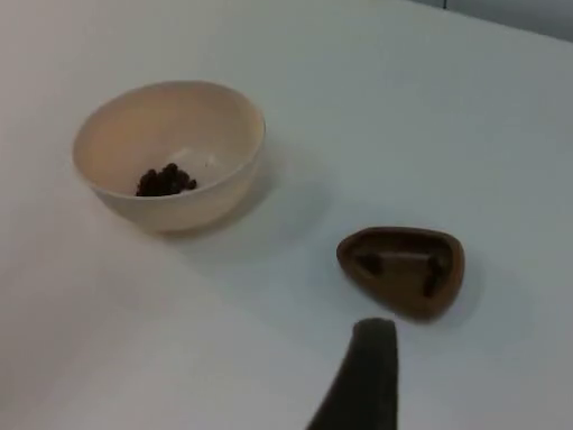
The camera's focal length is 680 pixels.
viewer distance to the cup at pixel <403, 272>: 51cm
the bowl at pixel <169, 153> physical width: 14cm
the cup at pixel <403, 272> width: 9cm
camera range to the bowl at pixel <169, 153>: 60cm
